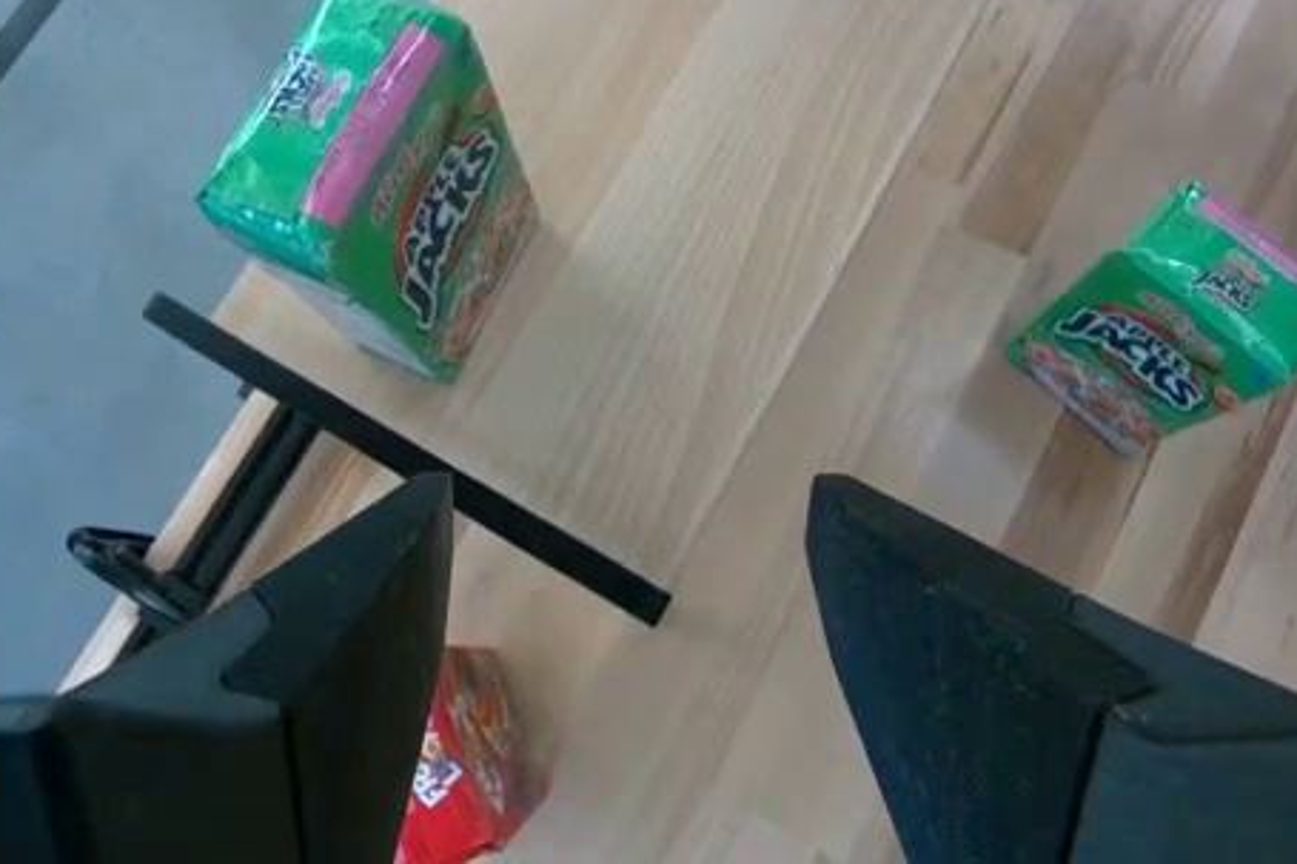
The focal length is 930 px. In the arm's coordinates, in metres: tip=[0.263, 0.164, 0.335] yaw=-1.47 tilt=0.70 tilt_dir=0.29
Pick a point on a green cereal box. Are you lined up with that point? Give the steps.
Green cereal box: at (1190, 326)
Where the gripper would land if lowered straight down: (703, 637)
Error right in the picture ≈ 0.185 m
Error up in the picture ≈ 0.103 m
Picture right, in the arm's axes = (cos(yaw), sin(yaw)) = (cos(-1.47), sin(-1.47)) = (0.101, -0.995)
Picture up, in the arm's axes = (-sin(yaw), cos(yaw)) = (0.995, 0.101)
Move = error right × picture right + error up × picture up = 0.185 × (0.101, -0.995) + 0.103 × (0.995, 0.101) = (0.121, -0.174) m
Target = tip + move = (0.263, 0.164) + (0.121, -0.174) = (0.384, -0.010) m
Distance to move = √(0.121² + (-0.174)²) = 0.212 m
Lined up (within 0.02 m)? 0.212 ≥ 0.02, so no
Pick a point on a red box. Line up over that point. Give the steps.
Red box: at (480, 782)
Where the gripper would land if lowered straight down: (703, 637)
Error right in the picture ≈ -0.080 m
Error up in the picture ≈ -0.053 m
Picture right, in the arm's axes = (cos(yaw), sin(yaw)) = (cos(-1.47), sin(-1.47)) = (0.101, -0.995)
Picture up, in the arm's axes = (-sin(yaw), cos(yaw)) = (0.995, 0.101)
Move = error right × picture right + error up × picture up = -0.080 × (0.101, -0.995) + (-0.053) × (0.995, 0.101) = (-0.061, 0.074) m
Target = tip + move = (0.263, 0.164) + (-0.061, 0.074) = (0.202, 0.238) m
Distance to move = √((-0.061)² + 0.074²) = 0.096 m
Lined up to begin with (within 0.02 m)? 0.096 ≥ 0.02, so no
